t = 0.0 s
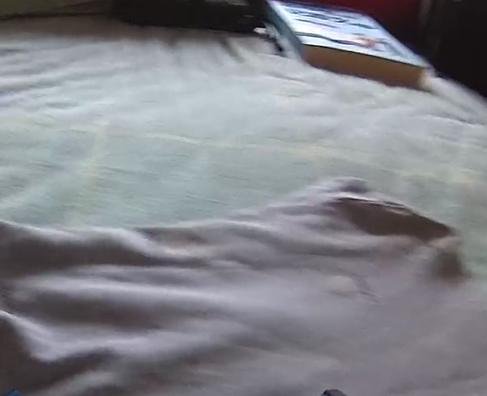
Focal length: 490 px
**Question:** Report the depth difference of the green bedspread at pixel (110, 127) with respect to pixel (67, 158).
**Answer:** 4.7 centimetres

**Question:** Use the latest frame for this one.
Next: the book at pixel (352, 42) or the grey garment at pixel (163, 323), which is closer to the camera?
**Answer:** the grey garment

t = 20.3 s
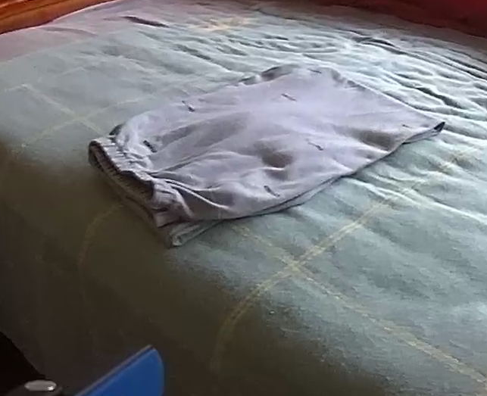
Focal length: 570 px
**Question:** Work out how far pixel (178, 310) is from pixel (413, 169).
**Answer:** 25.7 centimetres

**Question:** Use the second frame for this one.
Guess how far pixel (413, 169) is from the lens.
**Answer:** 50.4 centimetres

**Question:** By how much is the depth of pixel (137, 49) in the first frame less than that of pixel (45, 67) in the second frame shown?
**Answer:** 22.6 centimetres

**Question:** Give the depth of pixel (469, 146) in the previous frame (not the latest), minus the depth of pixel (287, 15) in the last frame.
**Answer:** -51.7 centimetres

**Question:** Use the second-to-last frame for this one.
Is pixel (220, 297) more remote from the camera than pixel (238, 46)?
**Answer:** no

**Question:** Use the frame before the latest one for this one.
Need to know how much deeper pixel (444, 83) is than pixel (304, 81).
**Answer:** 17.6 centimetres

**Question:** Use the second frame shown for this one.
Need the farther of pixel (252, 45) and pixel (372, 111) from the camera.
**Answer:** pixel (252, 45)

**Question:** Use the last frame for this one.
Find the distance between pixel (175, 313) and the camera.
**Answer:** 38.8 centimetres

